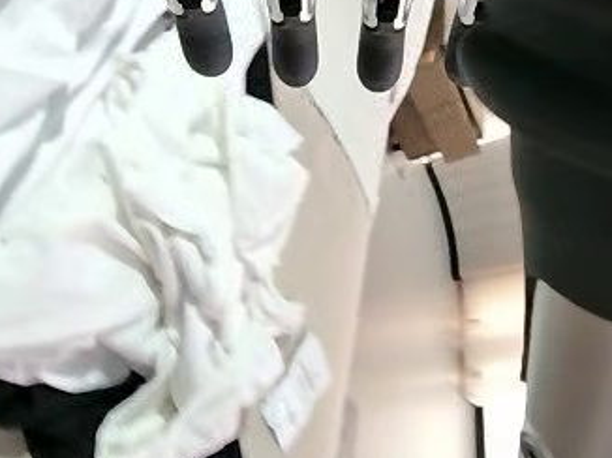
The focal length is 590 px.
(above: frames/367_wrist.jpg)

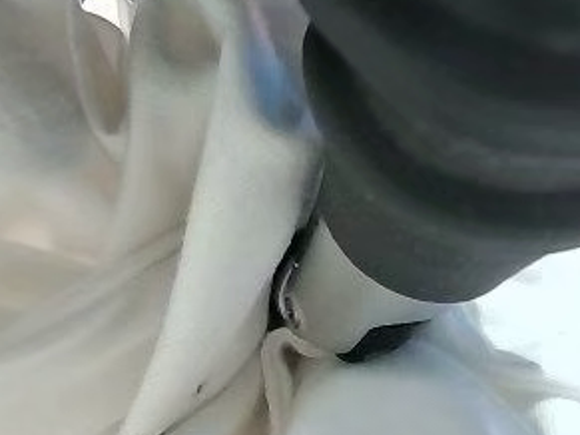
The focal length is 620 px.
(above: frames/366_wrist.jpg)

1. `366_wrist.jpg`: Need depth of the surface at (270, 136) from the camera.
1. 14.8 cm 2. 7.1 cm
2.
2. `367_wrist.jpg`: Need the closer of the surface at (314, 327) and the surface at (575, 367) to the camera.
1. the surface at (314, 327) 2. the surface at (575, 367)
2.
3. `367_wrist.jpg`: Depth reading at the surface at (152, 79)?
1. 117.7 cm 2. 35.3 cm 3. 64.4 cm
2.
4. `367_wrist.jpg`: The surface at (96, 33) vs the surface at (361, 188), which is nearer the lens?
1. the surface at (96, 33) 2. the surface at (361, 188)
1.
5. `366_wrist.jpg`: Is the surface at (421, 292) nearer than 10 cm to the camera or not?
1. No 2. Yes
2.
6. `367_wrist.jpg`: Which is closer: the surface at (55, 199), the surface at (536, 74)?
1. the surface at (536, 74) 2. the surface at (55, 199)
1.
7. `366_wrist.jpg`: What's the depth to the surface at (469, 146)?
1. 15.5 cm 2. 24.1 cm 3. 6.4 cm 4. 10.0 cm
3.
